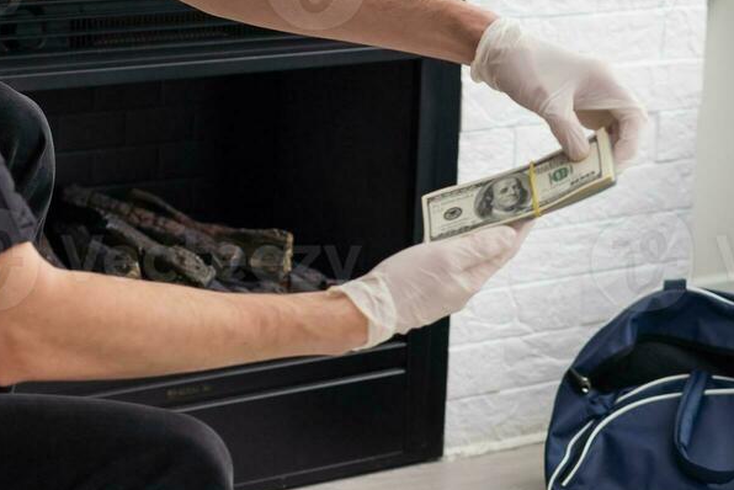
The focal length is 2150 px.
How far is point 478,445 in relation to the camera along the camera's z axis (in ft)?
10.2

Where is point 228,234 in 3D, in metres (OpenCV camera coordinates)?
(-0.19, -0.01, 3.00)

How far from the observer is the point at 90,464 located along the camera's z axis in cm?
168

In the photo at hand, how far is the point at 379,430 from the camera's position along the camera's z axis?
9.79 feet

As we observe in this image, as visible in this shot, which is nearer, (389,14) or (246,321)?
(246,321)

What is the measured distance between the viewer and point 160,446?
1708 millimetres

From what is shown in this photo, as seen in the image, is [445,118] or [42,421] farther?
[445,118]

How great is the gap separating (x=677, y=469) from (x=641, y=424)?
9 cm

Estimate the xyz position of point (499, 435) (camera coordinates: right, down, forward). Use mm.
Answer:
(193, 278, 3124)

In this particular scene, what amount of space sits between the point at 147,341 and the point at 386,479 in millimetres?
1416

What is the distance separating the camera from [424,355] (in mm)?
2994

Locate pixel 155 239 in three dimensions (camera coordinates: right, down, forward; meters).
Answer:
(-0.29, -0.01, 2.91)

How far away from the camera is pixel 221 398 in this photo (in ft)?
9.25

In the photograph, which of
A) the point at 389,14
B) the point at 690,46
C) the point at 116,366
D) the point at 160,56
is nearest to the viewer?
the point at 116,366

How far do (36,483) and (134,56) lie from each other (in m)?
1.04

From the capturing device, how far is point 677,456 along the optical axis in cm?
273

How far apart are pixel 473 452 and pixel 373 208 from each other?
39 cm

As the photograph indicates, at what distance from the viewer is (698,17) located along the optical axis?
320cm

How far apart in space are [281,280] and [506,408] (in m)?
0.41

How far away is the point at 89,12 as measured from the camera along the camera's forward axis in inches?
101

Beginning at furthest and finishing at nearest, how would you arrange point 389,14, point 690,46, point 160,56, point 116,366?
point 690,46 → point 160,56 → point 389,14 → point 116,366

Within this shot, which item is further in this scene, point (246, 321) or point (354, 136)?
point (354, 136)

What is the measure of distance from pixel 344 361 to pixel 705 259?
0.98 metres
